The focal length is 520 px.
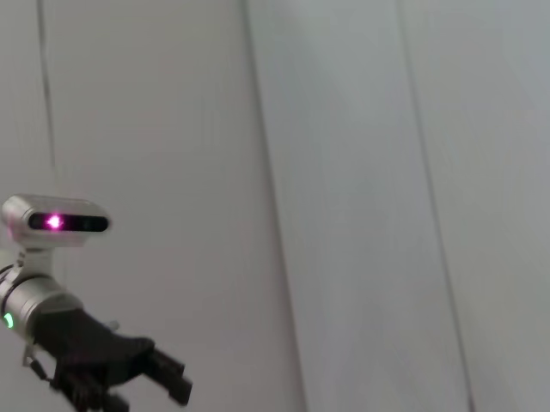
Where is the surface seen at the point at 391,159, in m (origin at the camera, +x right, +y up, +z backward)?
(0.134, 0.059, -0.632)

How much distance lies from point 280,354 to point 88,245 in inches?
15.35

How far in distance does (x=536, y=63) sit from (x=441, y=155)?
0.451 feet

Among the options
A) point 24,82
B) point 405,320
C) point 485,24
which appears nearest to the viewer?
point 485,24

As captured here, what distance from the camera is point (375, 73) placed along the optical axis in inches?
25.39

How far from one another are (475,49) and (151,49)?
58.7 cm

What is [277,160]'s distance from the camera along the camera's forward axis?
915 mm

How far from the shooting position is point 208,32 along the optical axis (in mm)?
938

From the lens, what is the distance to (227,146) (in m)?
0.940

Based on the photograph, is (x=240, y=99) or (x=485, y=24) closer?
(x=485, y=24)

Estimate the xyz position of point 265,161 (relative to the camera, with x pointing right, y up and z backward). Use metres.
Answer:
(-0.029, 0.085, -0.963)

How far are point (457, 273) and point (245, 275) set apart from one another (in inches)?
18.39

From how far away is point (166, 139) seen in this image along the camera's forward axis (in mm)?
906

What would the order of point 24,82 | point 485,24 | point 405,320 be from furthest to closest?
point 24,82 > point 405,320 > point 485,24

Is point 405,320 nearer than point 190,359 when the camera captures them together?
Yes

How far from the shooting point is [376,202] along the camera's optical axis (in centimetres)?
66.8

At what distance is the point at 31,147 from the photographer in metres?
0.823

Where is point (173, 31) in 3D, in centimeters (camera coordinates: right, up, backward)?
(-18.9, 30.9, -91.9)

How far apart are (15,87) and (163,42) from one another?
0.819 feet

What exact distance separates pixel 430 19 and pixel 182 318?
24.08 inches

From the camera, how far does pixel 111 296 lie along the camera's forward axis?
2.786ft

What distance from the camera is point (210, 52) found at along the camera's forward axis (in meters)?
0.937

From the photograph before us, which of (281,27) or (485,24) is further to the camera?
(281,27)
